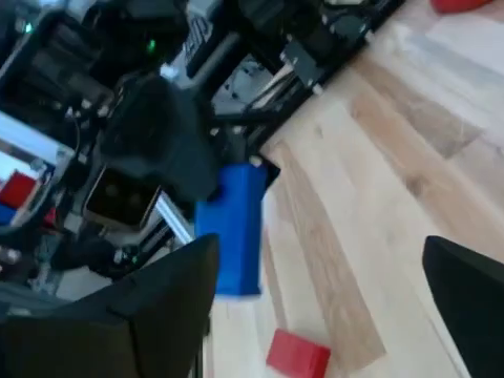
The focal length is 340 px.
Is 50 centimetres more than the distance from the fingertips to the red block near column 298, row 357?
Yep.
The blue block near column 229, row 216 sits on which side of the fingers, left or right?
Left.
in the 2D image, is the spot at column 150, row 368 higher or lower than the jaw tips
Lower.
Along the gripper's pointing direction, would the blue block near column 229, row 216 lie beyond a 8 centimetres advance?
Nope.
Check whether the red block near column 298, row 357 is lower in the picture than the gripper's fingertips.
Yep.
